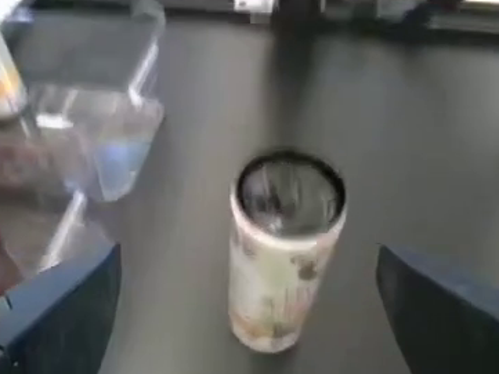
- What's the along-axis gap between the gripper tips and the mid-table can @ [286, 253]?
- Roughly 9.1 centimetres ahead of the tips.
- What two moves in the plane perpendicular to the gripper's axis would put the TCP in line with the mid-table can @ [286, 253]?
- Go 2.6 centimetres to the right and 4.5 centimetres down.
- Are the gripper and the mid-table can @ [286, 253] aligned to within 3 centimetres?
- no
